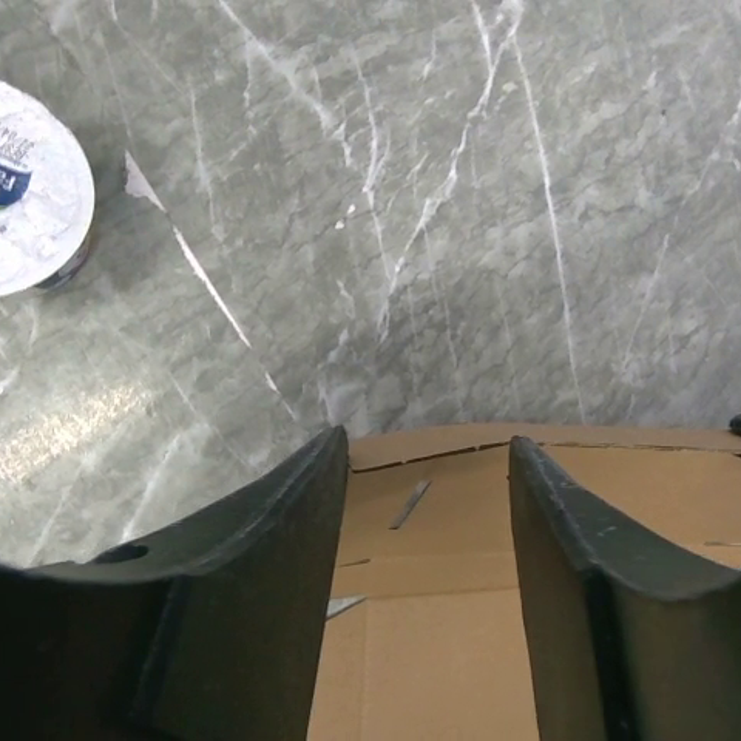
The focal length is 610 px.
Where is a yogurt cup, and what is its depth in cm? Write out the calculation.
Position in the image: (28, 186)
Edges: (28, 96), (28, 287)
Apparent span = 287 - 96 = 191 px
True span ~ 6.3 cm
Depth = focal length * true span / apparent span = 610 * 6.3 / 191 = 20.1 cm
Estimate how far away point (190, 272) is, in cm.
27.3
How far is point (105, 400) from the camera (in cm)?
25.8
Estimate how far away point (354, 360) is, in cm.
30.1
